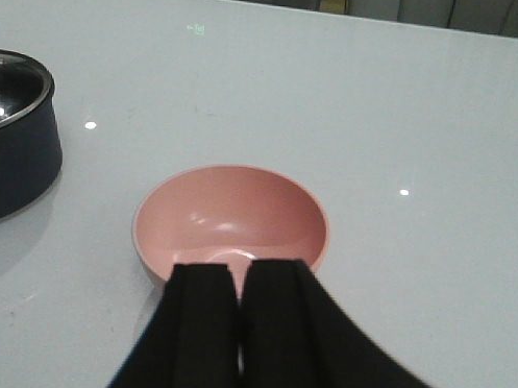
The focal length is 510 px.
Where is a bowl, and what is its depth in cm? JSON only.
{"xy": [230, 219], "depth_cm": 41.0}
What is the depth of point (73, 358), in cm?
33.3
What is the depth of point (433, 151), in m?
0.524
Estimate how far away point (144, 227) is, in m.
0.357
